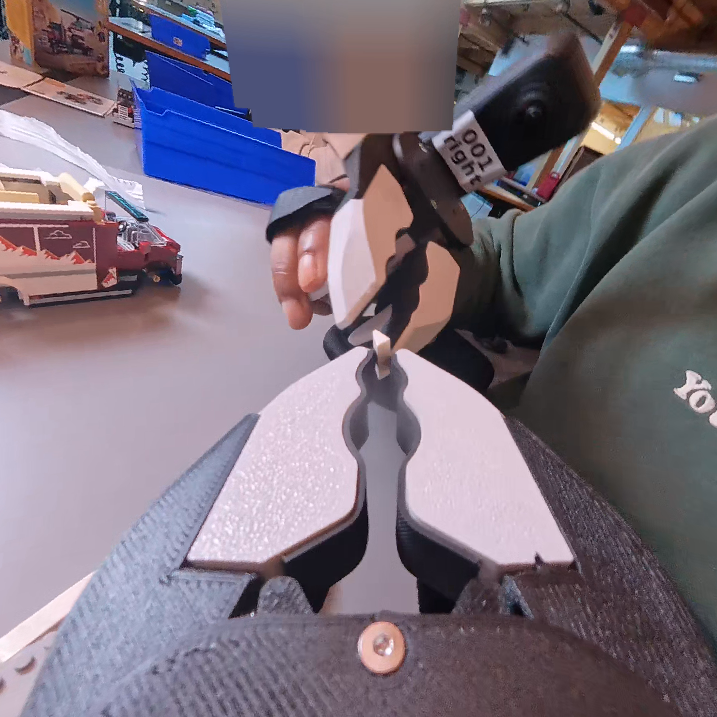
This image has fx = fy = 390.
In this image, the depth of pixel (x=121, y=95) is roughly 0.889 meters.
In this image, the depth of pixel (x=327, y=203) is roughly 0.186 meters.
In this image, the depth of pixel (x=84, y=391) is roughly 0.239 meters.
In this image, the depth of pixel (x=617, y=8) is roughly 4.371 meters.
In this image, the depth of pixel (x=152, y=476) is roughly 0.209 meters.
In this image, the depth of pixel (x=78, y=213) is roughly 0.271 meters.
